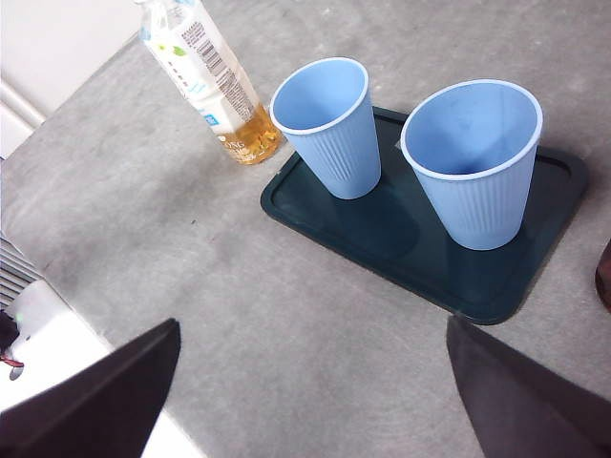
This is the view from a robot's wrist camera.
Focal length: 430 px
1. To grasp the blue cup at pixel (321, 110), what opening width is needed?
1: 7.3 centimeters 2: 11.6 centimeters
1: 7.3 centimeters
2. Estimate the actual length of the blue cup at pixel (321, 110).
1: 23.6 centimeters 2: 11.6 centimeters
2: 11.6 centimeters
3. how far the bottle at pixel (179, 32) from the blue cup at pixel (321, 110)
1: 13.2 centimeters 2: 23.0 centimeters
1: 13.2 centimeters
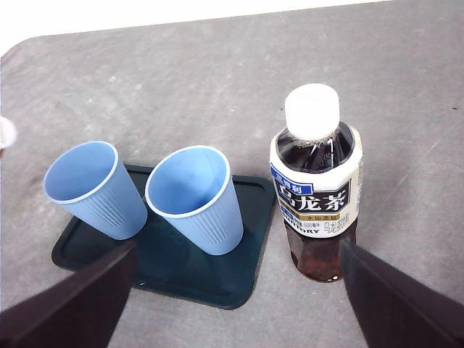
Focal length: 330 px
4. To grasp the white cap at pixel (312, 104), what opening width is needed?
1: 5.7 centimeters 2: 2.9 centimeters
2: 2.9 centimeters
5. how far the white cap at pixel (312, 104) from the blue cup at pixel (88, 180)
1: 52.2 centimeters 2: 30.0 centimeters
2: 30.0 centimeters
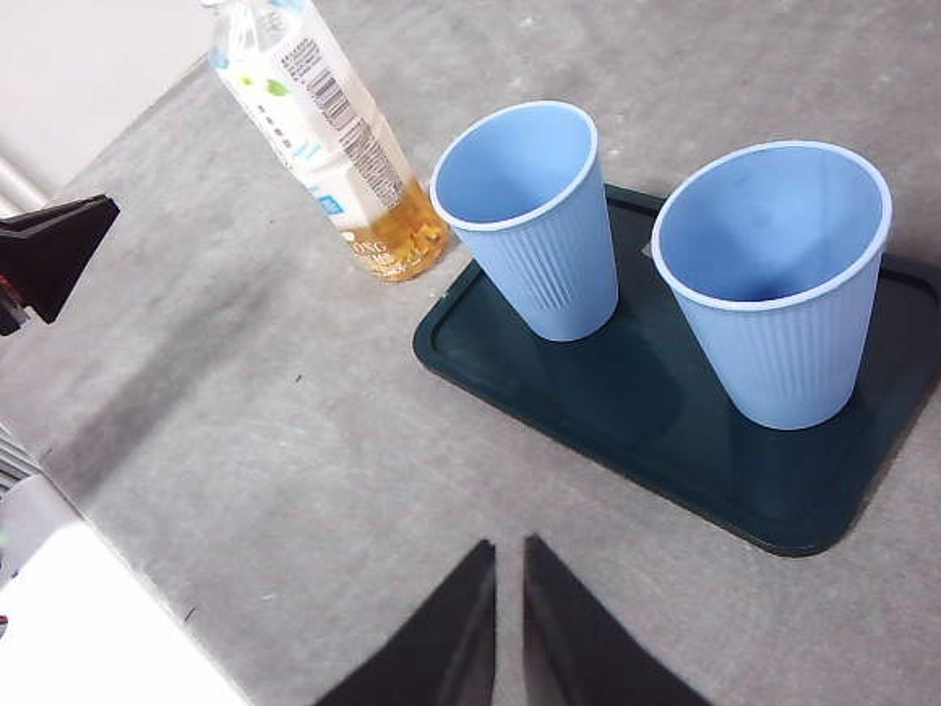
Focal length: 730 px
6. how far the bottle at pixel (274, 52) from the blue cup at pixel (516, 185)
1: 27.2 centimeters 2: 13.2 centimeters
2: 13.2 centimeters
